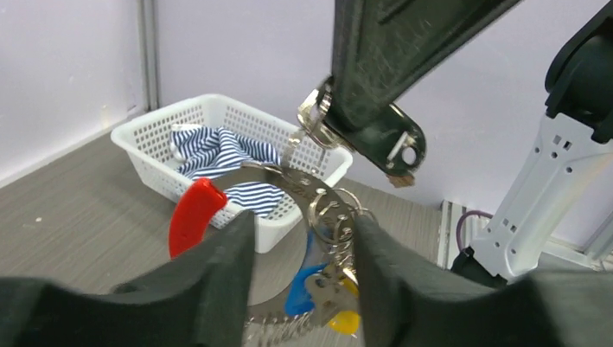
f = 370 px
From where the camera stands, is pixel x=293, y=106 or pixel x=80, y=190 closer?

Pixel x=80, y=190.

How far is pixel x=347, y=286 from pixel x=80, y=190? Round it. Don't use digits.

Sixty-two centimetres.

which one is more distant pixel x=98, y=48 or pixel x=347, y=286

Pixel x=98, y=48.

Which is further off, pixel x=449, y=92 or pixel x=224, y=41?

Pixel x=224, y=41.

